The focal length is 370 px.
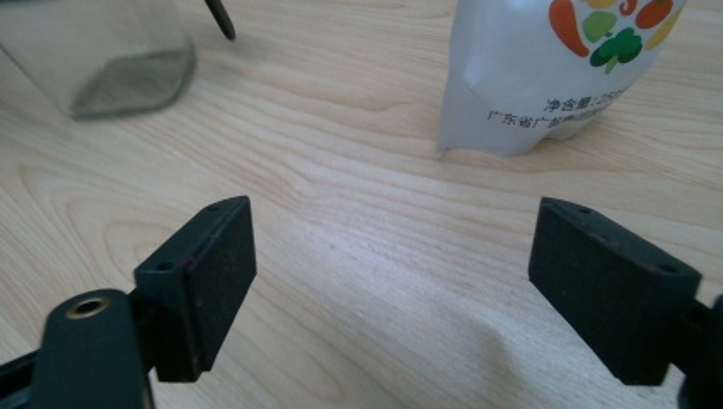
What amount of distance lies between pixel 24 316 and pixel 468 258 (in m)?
0.166

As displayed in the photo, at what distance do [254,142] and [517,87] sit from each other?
121mm

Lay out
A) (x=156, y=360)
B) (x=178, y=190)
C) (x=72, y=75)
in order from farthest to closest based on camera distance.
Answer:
(x=72, y=75)
(x=178, y=190)
(x=156, y=360)

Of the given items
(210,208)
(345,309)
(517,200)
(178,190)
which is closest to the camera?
(210,208)

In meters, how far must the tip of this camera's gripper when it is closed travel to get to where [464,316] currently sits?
0.041

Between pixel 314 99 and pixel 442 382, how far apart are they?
0.151 meters

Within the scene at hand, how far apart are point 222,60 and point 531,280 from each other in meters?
0.223

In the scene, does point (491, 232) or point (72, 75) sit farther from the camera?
point (72, 75)

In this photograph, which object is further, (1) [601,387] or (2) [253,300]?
(2) [253,300]

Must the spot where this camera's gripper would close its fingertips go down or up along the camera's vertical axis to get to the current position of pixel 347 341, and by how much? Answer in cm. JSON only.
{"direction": "down", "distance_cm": 3.8}

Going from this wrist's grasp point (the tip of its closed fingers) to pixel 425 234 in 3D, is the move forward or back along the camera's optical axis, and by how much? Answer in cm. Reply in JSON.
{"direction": "forward", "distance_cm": 3.0}

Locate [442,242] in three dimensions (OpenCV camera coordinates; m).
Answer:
(0.031, 0.015, 0.140)

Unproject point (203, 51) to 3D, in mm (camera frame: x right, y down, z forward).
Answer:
(-104, -101, 245)

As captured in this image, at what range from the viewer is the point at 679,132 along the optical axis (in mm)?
162

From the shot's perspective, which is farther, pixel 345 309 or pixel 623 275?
pixel 345 309

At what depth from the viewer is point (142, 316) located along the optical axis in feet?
0.204

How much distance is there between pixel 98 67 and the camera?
19.3cm

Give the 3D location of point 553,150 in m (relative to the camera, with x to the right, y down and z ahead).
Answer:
(0.085, -0.024, 0.163)

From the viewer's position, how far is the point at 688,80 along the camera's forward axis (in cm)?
18.2

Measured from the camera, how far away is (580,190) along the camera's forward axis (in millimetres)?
149

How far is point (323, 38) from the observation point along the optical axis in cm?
24.0

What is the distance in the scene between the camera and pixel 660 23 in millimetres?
120

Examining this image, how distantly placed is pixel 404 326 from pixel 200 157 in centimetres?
12.8

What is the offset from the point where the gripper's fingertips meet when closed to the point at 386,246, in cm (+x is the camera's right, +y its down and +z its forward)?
(0.1, 0.9, 2.9)

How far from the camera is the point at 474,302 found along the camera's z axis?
0.408 feet

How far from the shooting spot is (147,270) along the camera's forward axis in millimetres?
61

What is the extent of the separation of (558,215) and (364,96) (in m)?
0.136
